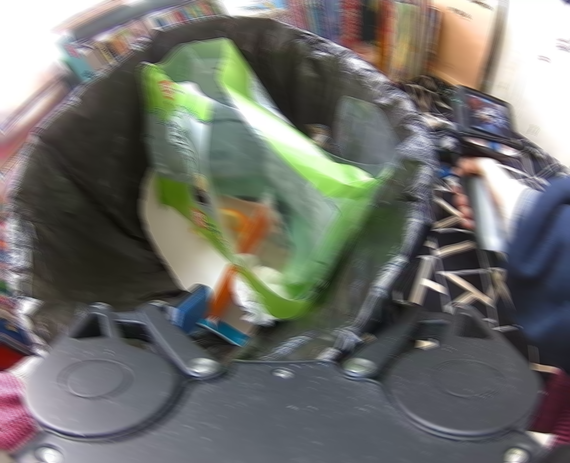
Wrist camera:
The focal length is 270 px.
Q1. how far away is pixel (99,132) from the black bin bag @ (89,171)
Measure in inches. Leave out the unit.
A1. 1.5

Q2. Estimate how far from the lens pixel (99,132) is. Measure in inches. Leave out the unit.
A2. 7.6

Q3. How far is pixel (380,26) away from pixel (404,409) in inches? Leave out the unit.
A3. 23.6

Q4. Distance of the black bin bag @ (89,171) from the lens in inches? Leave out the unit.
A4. 7.8

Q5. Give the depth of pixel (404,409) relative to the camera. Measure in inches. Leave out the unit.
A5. 1.7

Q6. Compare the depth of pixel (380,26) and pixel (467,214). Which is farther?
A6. pixel (380,26)

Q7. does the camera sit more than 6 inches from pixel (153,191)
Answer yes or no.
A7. yes

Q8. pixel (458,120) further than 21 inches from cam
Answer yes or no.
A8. no

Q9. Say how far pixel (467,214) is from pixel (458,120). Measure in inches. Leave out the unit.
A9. 4.4

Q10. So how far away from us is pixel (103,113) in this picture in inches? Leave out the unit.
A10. 7.3

